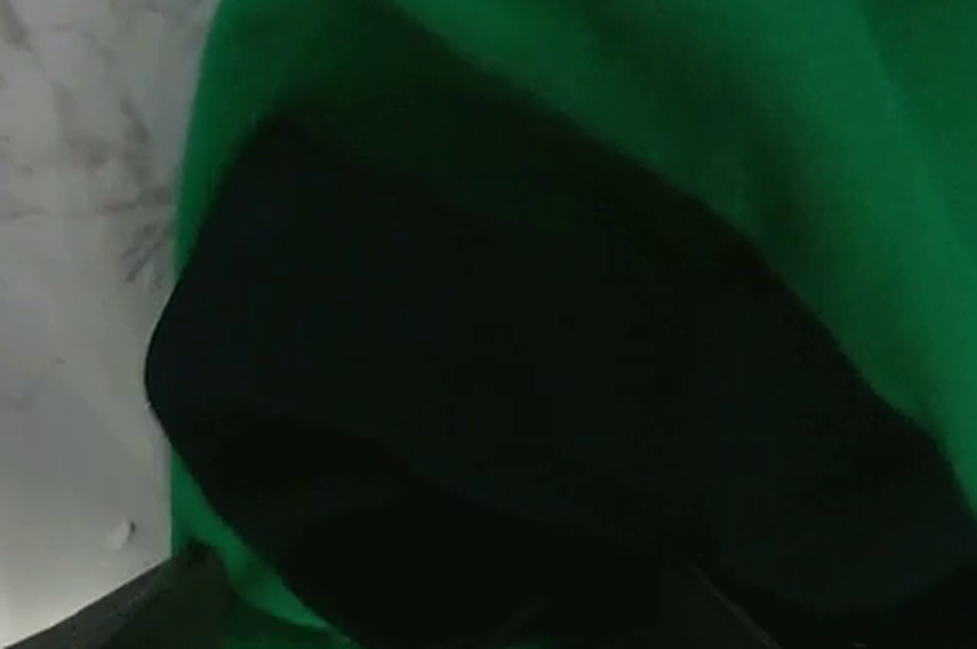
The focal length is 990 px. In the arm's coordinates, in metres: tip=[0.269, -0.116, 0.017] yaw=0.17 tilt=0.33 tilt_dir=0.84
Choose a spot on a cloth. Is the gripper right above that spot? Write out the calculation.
Cloth: pixel (920, 59)
Going straight down, the gripper lands at: (416, 562)
Gap right in the image ~ 0.051 m
Gap up in the image ~ 0.076 m
Image right, in the arm's axes = (cos(yaw), sin(yaw)) = (cos(0.17), sin(0.17)) = (0.986, 0.169)
Image up, in the arm's axes = (-sin(yaw), cos(yaw)) = (-0.169, 0.986)
Move = gap right * image right + gap up * image up = 0.051 * (0.986, 0.169) + 0.076 * (-0.169, 0.986) = (0.037, 0.084) m
Target = tip + move = (0.269, -0.116) + (0.037, 0.084) = (0.306, -0.032) m
Distance to move = sqrt(0.037**2 + 0.084**2) = 0.092 m
Lined up (within 0.02 m)? 0.092 >= 0.02, so no
